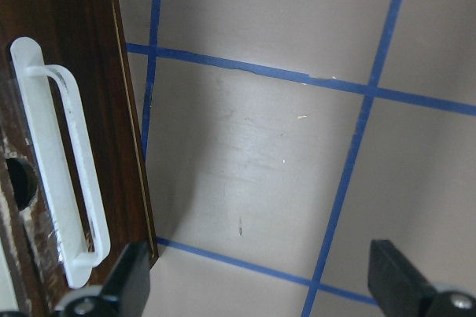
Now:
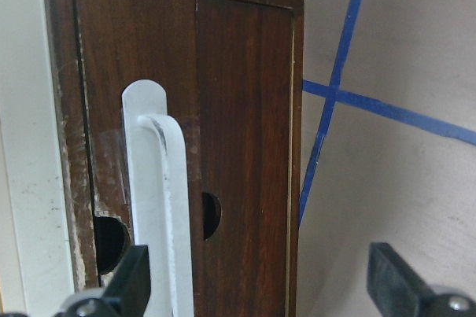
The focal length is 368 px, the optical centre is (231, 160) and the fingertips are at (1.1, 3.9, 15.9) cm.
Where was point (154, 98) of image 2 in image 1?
[35, 52]
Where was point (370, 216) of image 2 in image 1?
[197, 134]
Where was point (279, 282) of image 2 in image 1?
[140, 207]
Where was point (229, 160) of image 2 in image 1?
[90, 107]
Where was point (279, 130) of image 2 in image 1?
[118, 82]
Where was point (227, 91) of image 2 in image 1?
[79, 50]
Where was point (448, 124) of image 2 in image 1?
[233, 61]
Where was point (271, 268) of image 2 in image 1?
[133, 197]
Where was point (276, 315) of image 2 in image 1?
[143, 236]
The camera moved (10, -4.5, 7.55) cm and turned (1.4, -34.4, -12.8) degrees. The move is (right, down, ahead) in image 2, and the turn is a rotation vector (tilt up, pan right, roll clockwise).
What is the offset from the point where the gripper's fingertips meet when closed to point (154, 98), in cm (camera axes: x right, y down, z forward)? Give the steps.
Same point in image 1: (35, 52)
Lens distortion: small
With the camera's turn undone = (35, 52) rotated by (-1.4, 34.4, 12.8) degrees = (295, 59)
Disparity in x = 295 - 154 = 141 px
Pixels from centre = 295 - 231 = 64 px
Depth = (focal length · move right - pixels from centre · move ahead) / disparity = (368 · 10 - 64 · 7.55) / 141 = (3680 - 483.2) / 141 = 3196.8 / 141 = 22.7 cm
Right of the camera = (x - centre x) · depth / focal length = (154 - 231) · 22.7 / 368 = -4.7 cm
Down from the camera = (y - centre y) · depth / focal length = (98 - 160) · 22.7 / 368 = -3.8 cm
Offset = (right, down, depth) - fingertips = (-4.7, -3.8, 22.7) - (1.1, 3.9, 15.9) = (-5.8, -7.7, 6.8) cm
Between the fingers? no
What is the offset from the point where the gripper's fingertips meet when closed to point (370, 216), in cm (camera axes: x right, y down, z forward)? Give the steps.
Same point in image 1: (197, 134)
Lens distortion: small
With the camera's turn undone = (197, 134) rotated by (-1.4, 34.4, 12.8) degrees = (441, 160)
Disparity in x = 441 - 370 = 71 px
Pixels from centre = 441 - 231 = 210 px
Depth = (focal length · move right - pixels from centre · move ahead) / disparity = (368 · 10 - 210 · 7.55) / 71 = (3680 - 1585.5) / 71 = 2094.5 / 71 = 29.5 cm
Right of the camera = (x - centre x) · depth / focal length = (370 - 231) · 29.5 / 368 = 11.1 cm
Down from the camera = (y - centre y) · depth / focal length = (216 - 160) · 29.5 / 368 = 4.5 cm
Offset = (right, down, depth) - fingertips = (11.1, 4.5, 29.5) - (1.1, 3.9, 15.9) = (10.0, 0.6, 13.6) cm
Between the fingers? no
